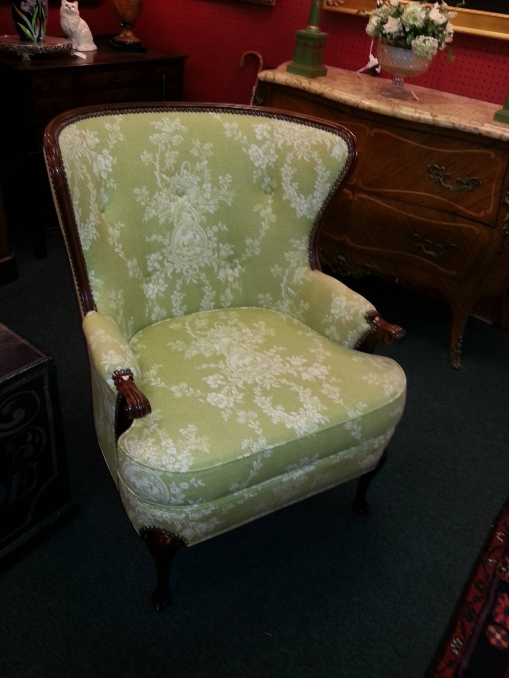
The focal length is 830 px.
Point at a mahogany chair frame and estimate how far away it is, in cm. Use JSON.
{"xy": [84, 293], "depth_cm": 177.1}
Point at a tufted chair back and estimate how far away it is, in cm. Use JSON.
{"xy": [197, 206], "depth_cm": 195.9}
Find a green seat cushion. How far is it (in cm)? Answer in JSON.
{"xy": [247, 405], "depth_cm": 171.0}
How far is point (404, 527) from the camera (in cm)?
205.0
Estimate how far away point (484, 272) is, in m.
2.466
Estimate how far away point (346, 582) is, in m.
1.898
